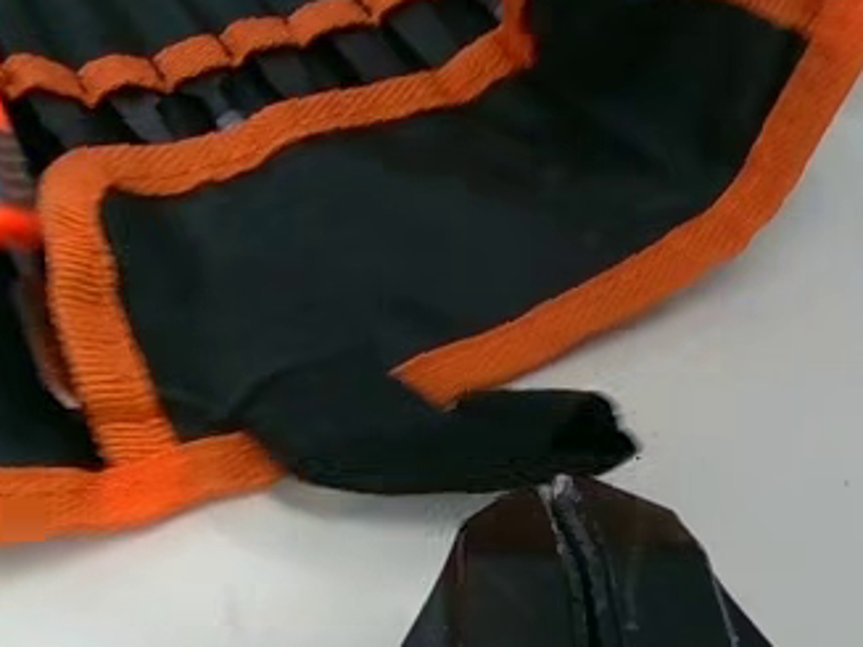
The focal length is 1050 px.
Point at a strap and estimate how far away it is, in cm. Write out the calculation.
Position in the image: (460, 431)
Endpoints: (245, 407), (615, 465)
Size in pixels = √((615 - 245)² + (465 - 407)²) = 375 px
Real size ≈ 5.2 cm
Depth = focal length × real size / size in pixels = 1050 × 5.2 / 375 = 14.6 cm
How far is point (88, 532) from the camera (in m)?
0.139
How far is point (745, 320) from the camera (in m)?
0.167
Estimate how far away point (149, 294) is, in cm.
16.1
